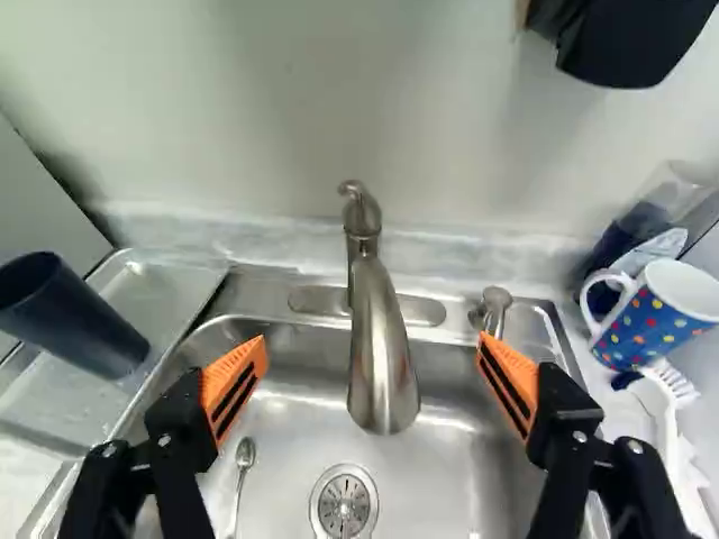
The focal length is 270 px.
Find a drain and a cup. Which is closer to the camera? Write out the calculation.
Drain: pixel (343, 500), depth: about 44.9 cm
Cup: pixel (667, 305), depth: about 27.3 cm
Depths: 27.3 < 44.9
Closer: cup
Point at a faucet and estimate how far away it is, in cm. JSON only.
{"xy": [383, 395], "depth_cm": 17.2}
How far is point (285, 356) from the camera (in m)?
0.50
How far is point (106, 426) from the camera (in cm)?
32.1
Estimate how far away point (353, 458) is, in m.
0.48
